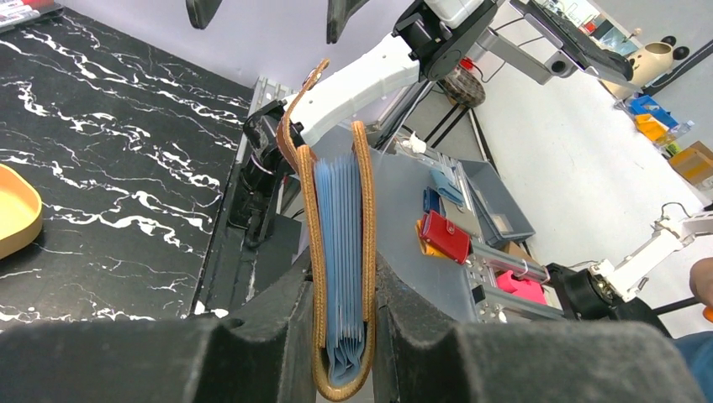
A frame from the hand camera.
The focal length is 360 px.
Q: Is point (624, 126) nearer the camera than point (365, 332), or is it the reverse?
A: Point (365, 332).
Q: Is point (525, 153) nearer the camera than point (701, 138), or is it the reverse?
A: Point (701, 138).
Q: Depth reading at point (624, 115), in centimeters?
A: ~228 cm.
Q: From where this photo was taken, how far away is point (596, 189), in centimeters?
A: ~228 cm.
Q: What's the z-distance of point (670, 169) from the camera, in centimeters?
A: ~199 cm.
